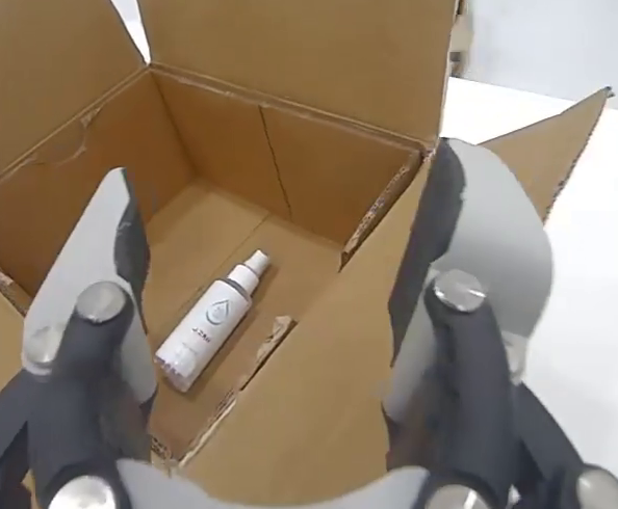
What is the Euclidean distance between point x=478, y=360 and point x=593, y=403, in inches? 14.0 inches
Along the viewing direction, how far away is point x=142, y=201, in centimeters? 52.7 centimeters
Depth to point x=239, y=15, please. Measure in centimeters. 35.5 centimeters
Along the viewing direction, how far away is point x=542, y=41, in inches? 62.7 inches
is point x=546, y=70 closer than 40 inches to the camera No
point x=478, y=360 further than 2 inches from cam Yes
